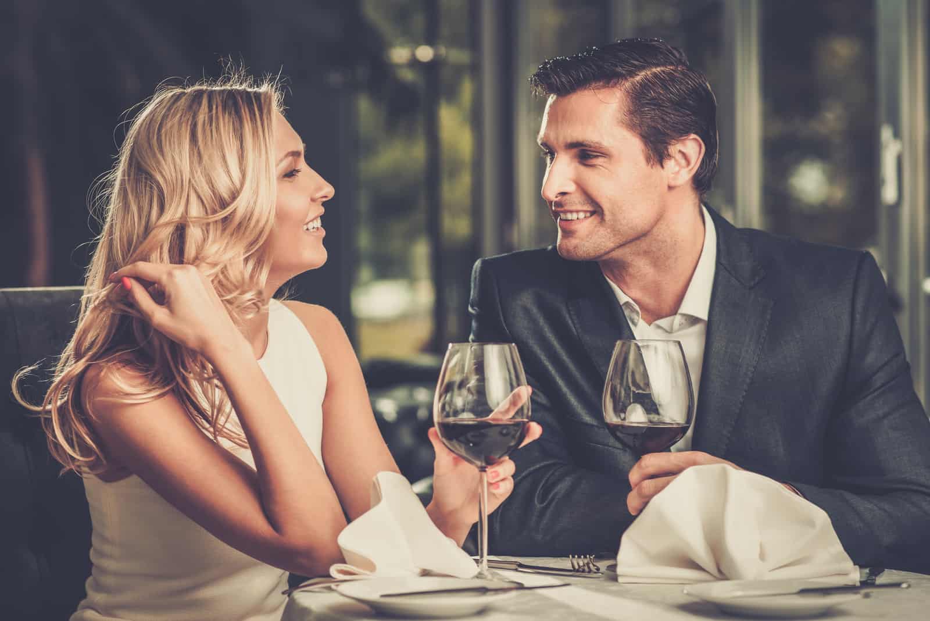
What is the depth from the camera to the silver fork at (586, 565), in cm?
207.3
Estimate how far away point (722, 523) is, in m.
2.000
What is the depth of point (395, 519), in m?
1.990
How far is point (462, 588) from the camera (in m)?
1.872
